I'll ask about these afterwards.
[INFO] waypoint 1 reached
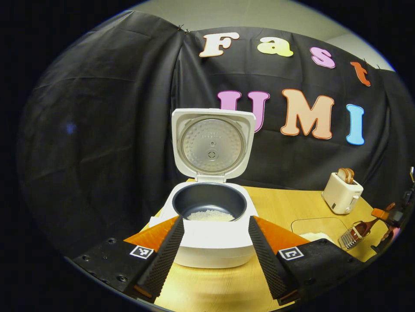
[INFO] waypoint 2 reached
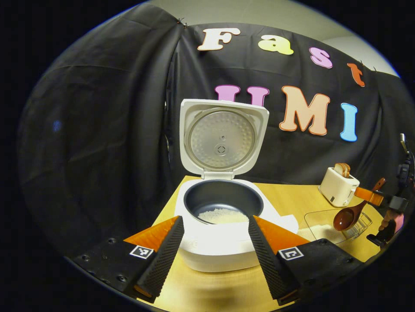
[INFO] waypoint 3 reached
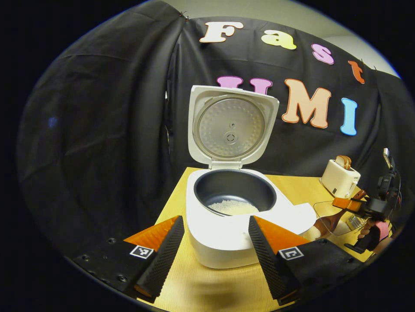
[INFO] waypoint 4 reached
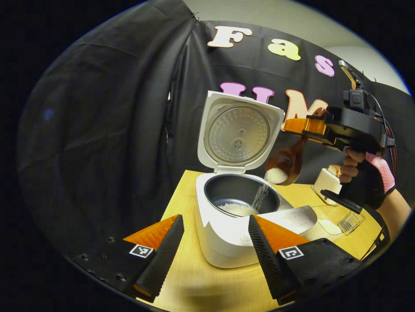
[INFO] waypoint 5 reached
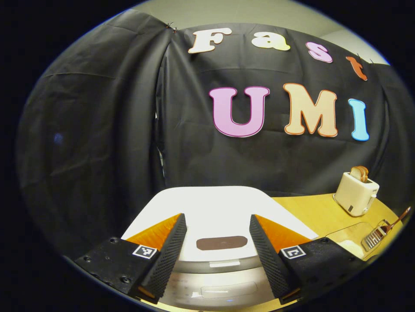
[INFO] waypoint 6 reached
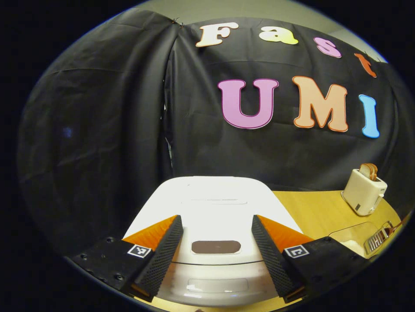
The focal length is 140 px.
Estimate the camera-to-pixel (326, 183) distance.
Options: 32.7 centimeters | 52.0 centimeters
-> 52.0 centimeters
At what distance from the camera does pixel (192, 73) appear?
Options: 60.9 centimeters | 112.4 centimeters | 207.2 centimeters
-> 60.9 centimeters
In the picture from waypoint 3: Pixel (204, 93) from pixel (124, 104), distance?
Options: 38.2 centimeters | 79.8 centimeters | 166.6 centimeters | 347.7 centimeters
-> 38.2 centimeters
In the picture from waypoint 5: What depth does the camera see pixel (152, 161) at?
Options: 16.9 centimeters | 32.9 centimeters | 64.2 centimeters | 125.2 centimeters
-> 64.2 centimeters
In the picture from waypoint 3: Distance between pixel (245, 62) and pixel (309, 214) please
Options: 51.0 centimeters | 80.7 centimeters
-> 80.7 centimeters
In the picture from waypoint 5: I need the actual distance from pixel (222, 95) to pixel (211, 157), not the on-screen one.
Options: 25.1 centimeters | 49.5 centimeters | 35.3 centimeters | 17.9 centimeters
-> 35.3 centimeters
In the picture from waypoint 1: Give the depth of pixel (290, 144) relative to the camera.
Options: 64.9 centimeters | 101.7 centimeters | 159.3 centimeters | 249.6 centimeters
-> 64.9 centimeters
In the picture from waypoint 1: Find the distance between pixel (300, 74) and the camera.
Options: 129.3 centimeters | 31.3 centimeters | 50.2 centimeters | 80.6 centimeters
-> 50.2 centimeters
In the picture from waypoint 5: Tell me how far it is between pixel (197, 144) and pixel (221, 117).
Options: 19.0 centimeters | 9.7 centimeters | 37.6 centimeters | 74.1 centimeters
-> 19.0 centimeters
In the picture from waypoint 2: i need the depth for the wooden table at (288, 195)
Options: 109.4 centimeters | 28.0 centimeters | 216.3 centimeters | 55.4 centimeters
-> 55.4 centimeters
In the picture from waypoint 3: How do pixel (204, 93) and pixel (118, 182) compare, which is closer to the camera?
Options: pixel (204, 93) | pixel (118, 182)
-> pixel (204, 93)
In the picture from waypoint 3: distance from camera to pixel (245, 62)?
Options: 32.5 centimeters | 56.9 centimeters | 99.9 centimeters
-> 56.9 centimeters
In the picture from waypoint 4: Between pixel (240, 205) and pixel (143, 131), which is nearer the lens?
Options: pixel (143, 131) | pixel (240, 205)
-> pixel (240, 205)
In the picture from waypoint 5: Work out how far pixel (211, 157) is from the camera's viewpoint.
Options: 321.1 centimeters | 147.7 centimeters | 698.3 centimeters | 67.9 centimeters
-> 67.9 centimeters
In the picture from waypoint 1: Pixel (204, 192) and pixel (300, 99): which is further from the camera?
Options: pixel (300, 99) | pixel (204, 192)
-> pixel (300, 99)
